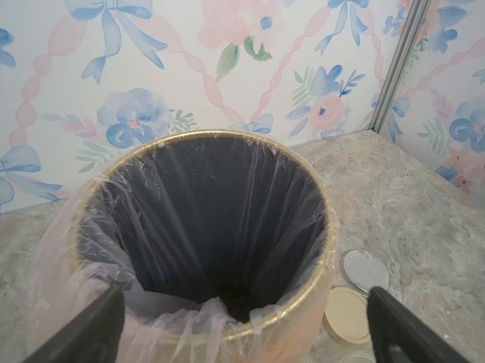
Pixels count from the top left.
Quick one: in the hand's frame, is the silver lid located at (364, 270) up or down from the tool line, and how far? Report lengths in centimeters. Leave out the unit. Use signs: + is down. 28.8
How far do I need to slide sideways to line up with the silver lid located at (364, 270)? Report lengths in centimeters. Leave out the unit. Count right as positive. 20.8
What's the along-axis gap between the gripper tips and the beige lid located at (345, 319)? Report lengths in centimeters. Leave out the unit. 17.2
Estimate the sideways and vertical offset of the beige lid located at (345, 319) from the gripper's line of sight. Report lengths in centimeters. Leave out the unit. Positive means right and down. [14.7, 29.6]
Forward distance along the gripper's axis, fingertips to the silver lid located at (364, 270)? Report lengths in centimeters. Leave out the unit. 25.1
